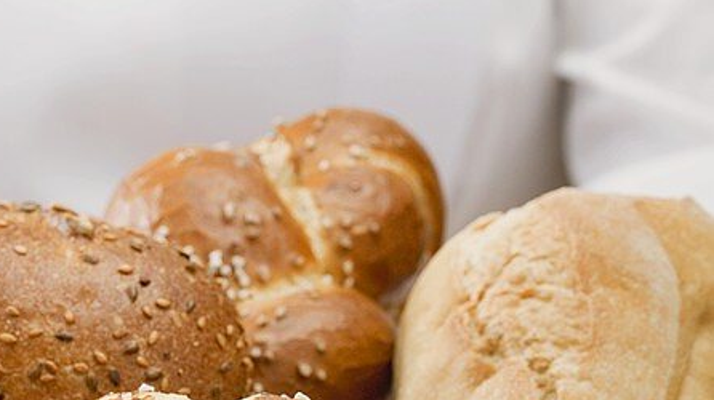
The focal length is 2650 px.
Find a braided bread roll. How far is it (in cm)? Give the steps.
Position in the image: (301, 242)
Edges: (178, 149), (391, 322)
Apparent size = sqrt((391 - 178)^2 + (322 - 149)^2) = 274 px
True size: about 7.3 cm
Depth = focal length * true size / apparent size = 2650 * 7.3 / 274 = 70.6 cm
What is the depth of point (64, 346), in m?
0.611
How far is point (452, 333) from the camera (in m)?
0.648
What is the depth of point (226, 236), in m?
0.696
